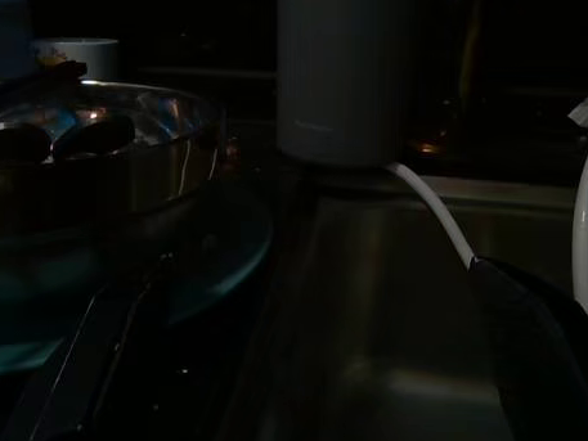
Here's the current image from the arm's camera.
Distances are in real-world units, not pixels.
The distance of the spot at pixel (553, 189) from the spot at pixel (275, 215) is about 27 cm.
Between the spot at pixel (275, 215) and the spot at pixel (317, 120), the one more in the foreground is the spot at pixel (275, 215).
The camera sees the spot at pixel (417, 385) at a depth of 49 cm.
The picture puts the spot at pixel (586, 175) at a depth of 32 cm.
Comparing the spot at pixel (321, 40) and the spot at pixel (560, 349), the more distant object is the spot at pixel (321, 40).
The spot at pixel (553, 189) appears at a camera distance of 45 cm.
The Euclidean distance from the spot at pixel (417, 385) to the spot at pixel (560, 349) measures 44 cm.
